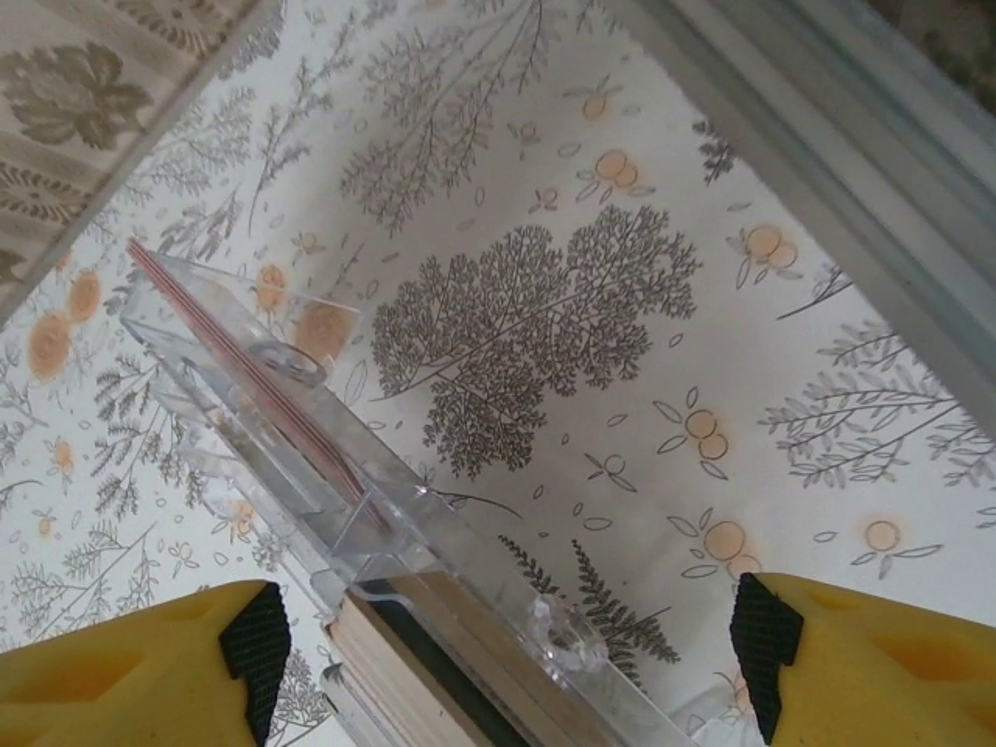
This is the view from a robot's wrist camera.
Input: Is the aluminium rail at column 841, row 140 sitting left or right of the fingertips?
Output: In the photo, the aluminium rail at column 841, row 140 is found to the right of the gripper.
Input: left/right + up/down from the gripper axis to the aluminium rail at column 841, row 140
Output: The in-plane displacement from the gripper axis to the aluminium rail at column 841, row 140 amounts to 10.5 cm to the right and 5.8 cm up.
